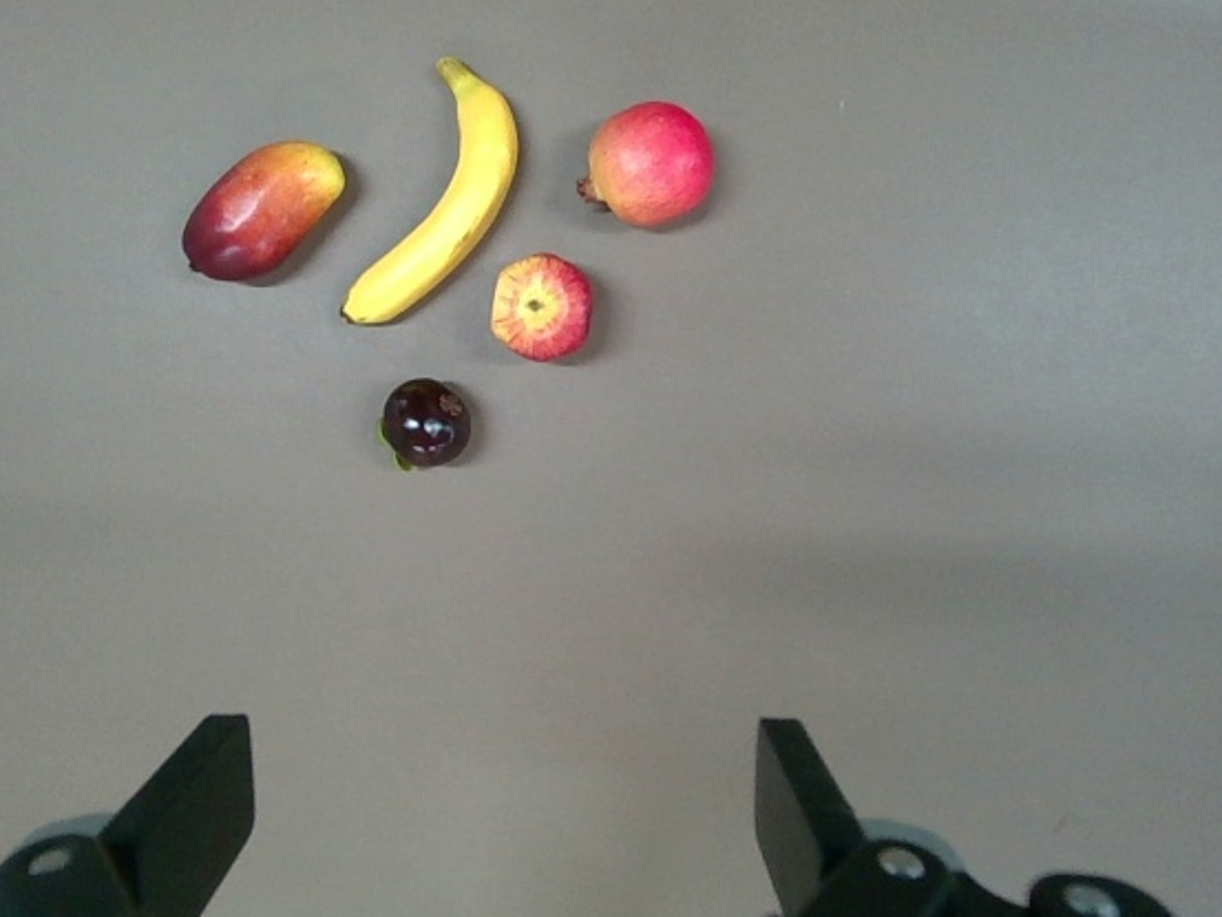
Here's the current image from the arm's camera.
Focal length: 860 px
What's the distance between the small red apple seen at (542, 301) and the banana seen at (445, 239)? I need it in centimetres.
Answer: Approximately 8.2 centimetres.
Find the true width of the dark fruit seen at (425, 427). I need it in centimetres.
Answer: I'd put it at 5.9 centimetres.
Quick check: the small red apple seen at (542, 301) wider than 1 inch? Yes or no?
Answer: Yes
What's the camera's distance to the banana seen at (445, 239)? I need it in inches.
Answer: It's 22.2 inches away.
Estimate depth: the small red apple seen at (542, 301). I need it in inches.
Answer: 21.2 inches from the camera.
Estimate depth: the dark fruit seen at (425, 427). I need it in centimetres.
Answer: Close to 56.7 centimetres.
